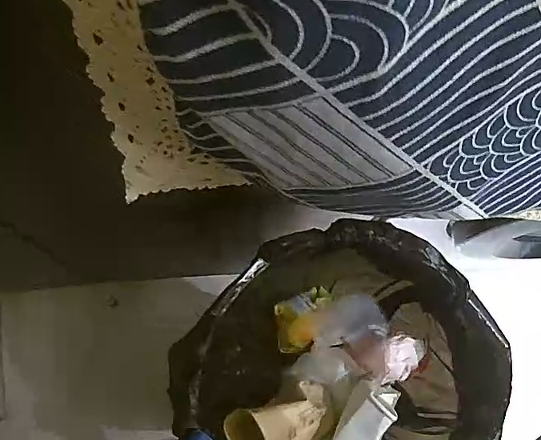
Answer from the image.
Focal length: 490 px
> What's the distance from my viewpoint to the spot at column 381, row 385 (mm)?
Approximately 388 millimeters.
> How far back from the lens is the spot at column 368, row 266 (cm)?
Around 36.9 centimeters.
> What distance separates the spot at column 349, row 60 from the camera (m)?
That's 0.130 meters.
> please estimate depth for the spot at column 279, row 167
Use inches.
Somewhere near 8.3 inches.
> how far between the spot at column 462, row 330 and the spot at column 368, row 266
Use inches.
Approximately 3.6 inches.
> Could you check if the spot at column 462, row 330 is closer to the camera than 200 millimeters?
no
